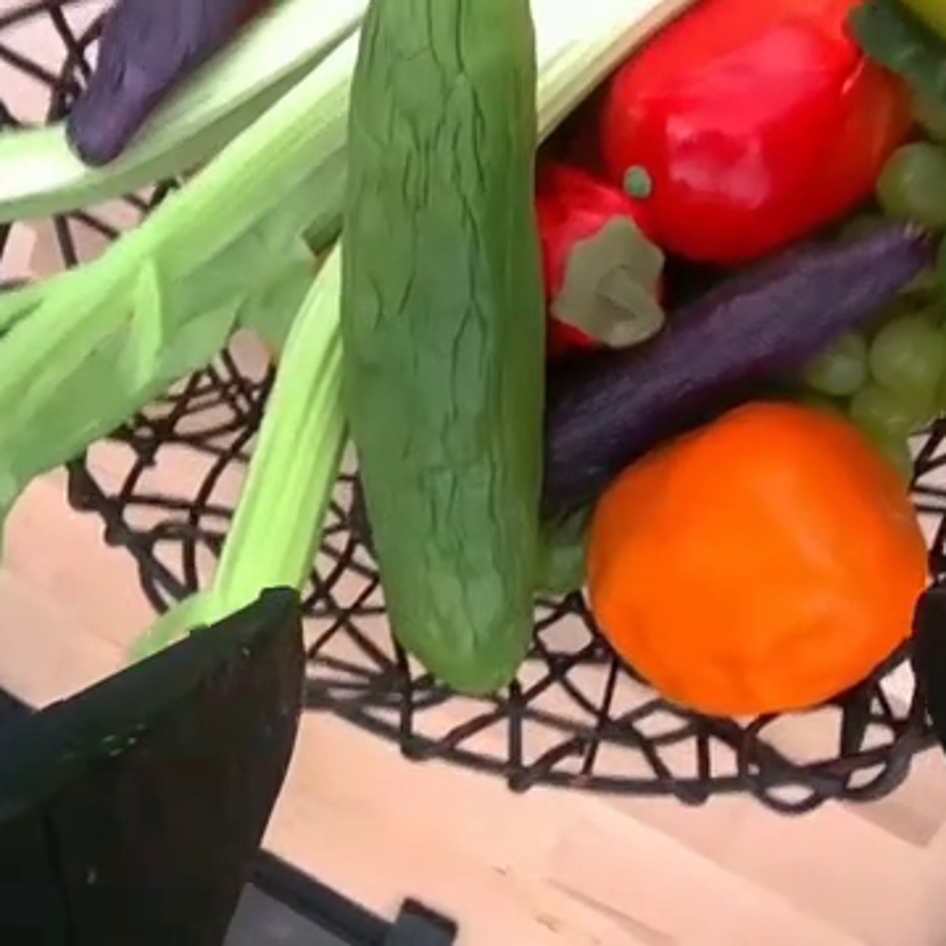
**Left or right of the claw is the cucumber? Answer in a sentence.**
Compared with the jaws, the cucumber is off to the left.

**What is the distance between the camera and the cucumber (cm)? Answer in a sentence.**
Looking through the camera, the cucumber is about 16.0 centimeters away.

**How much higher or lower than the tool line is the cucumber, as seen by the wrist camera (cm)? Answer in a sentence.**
On the wrist cam picture, the cucumber is away from where the fingers aim, vertically, by 2.4 centimeters up.

